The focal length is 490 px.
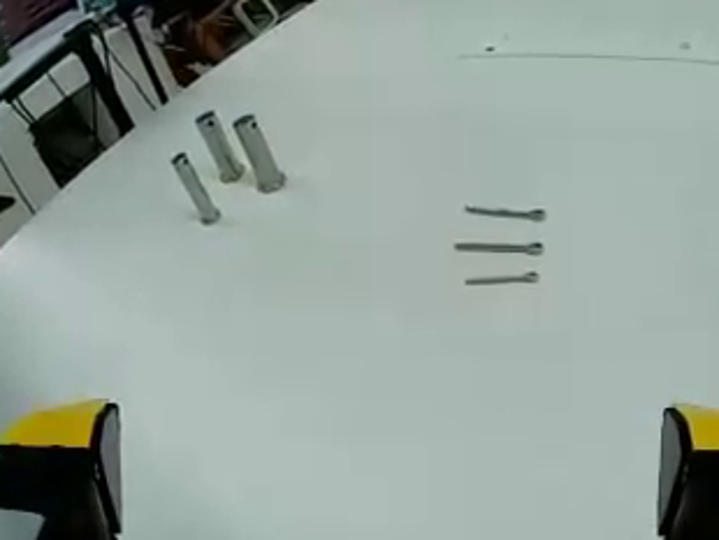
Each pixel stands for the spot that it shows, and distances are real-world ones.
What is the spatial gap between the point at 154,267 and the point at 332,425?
0.722 feet

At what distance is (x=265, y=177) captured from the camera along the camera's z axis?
1.296ft

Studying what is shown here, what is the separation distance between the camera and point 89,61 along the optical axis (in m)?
0.779

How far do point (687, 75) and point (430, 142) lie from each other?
0.834 ft

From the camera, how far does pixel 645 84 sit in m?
0.359

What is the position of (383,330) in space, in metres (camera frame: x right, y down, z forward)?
(0.013, 0.033, 0.265)

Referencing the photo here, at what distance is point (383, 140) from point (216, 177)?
0.166 meters

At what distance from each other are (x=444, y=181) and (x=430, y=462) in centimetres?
20.5

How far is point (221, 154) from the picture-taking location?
42.0cm

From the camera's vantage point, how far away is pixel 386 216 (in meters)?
0.333

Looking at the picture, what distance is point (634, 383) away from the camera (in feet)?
0.638

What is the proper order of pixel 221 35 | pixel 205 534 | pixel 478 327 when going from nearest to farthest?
pixel 205 534, pixel 478 327, pixel 221 35

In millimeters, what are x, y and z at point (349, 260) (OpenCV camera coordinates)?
(-6, -6, 313)

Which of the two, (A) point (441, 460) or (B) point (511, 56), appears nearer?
(A) point (441, 460)

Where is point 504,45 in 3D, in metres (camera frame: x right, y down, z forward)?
(0.164, -0.248, 0.494)

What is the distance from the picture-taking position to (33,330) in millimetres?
357

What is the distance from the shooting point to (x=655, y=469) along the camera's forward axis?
164 mm

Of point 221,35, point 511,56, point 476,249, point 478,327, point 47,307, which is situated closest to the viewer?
point 478,327

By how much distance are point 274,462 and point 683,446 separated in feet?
0.607

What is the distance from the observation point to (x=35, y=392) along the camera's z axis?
0.988 ft

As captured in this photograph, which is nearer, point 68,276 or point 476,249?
point 476,249

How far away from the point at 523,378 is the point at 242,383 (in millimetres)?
148
